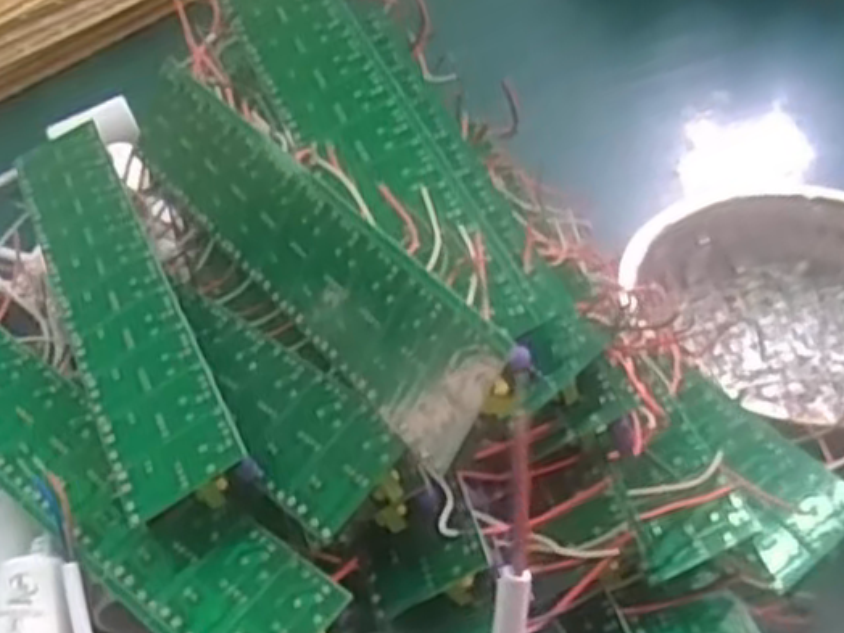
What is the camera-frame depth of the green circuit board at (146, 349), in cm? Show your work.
Edges: (50, 140), (189, 498)
Physical size parallel to the image plane ≈ 12.4 cm
Apparent size = √((189 - 50)² + (498 - 140)²) = 384 px
Focal length ≈ 1110 px
Depth = focal length · physical size / apparent size = 1110 · 12.4 / 384 = 35.8 cm
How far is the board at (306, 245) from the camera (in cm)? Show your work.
Edges: (161, 76), (478, 417)
Physical size parallel to the image plane ≈ 13.9 cm
Apparent size = √((478 - 161)² + (417 - 76)²) = 466 px
Depth = focal length · physical size / apparent size = 1110 · 13.9 / 466 = 33.1 cm
